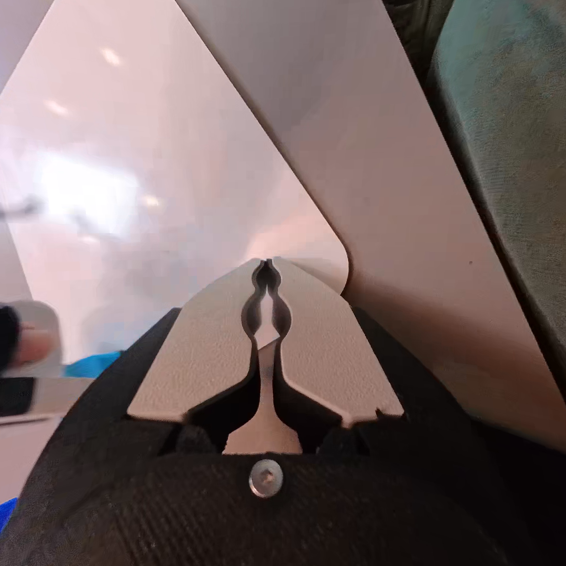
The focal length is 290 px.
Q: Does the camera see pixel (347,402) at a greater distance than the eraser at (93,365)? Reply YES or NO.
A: NO.
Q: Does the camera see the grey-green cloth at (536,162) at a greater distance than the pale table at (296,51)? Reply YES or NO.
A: NO.
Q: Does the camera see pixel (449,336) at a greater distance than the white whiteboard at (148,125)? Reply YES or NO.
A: NO.
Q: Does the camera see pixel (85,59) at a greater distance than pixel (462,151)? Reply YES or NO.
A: YES.
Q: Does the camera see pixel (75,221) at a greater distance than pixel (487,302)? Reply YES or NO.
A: YES.
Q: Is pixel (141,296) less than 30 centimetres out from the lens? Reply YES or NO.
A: YES.
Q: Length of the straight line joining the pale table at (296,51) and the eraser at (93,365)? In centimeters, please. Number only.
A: 21.2
